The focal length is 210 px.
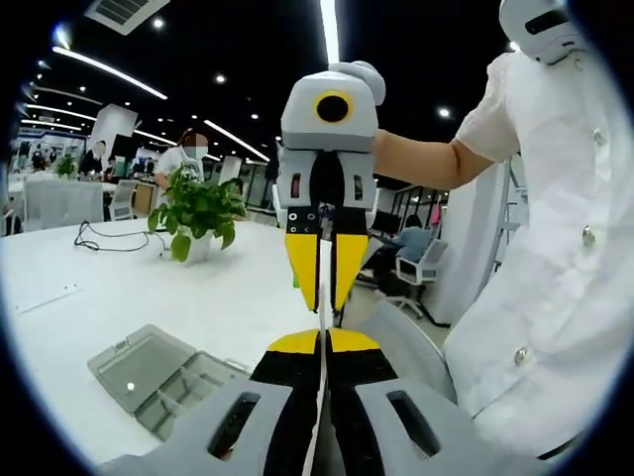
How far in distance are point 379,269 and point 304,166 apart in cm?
287.8

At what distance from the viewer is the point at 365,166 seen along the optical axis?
0.160 metres

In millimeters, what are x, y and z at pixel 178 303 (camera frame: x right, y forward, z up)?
(-327, 380, -154)

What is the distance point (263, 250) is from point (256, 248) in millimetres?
39

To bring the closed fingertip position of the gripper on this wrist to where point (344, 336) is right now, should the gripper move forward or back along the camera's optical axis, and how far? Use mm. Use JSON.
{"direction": "back", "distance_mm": 19}

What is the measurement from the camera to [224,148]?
4.701 metres

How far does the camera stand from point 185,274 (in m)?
0.526

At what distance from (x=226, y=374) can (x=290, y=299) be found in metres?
0.365

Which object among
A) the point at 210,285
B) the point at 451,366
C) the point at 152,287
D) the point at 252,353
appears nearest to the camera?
the point at 451,366

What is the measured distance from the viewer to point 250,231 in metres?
1.418

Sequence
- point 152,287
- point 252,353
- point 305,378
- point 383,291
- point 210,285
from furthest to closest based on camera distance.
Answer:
point 383,291, point 210,285, point 152,287, point 252,353, point 305,378

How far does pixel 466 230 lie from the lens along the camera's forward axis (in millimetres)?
1963

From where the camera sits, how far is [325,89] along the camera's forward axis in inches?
4.58

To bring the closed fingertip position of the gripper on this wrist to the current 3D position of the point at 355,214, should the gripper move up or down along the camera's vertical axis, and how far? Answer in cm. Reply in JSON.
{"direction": "up", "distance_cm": 7.3}

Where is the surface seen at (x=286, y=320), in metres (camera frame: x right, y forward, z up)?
(-0.083, 0.472, -0.203)

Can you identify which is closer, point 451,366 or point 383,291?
point 451,366

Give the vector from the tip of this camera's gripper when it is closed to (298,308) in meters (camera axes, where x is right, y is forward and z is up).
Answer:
(-0.065, 0.432, -0.139)

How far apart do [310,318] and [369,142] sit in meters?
0.459

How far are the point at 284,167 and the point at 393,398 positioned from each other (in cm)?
16.1

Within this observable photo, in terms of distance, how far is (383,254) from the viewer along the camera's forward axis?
2.785 meters

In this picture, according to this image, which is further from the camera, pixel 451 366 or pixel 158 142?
pixel 158 142

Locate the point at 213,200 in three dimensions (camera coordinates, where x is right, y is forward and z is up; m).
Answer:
(-0.339, 0.589, 0.113)

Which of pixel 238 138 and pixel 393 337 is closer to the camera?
pixel 393 337

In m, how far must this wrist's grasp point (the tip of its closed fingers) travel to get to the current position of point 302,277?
0.038

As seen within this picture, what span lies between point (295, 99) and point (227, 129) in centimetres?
542.6

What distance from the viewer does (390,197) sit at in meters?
5.098

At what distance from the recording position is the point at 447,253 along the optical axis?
2.212 m
